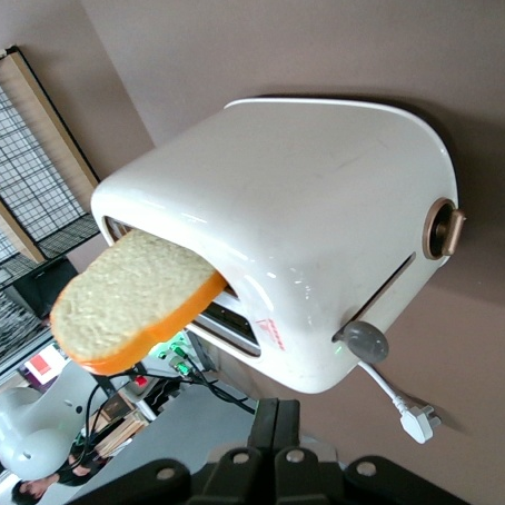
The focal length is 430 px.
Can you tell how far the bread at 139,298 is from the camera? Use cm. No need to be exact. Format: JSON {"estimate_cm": 25}
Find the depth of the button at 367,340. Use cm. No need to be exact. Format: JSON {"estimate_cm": 20}
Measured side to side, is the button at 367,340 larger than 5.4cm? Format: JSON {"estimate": false}
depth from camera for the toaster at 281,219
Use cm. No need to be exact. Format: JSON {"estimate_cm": 21}
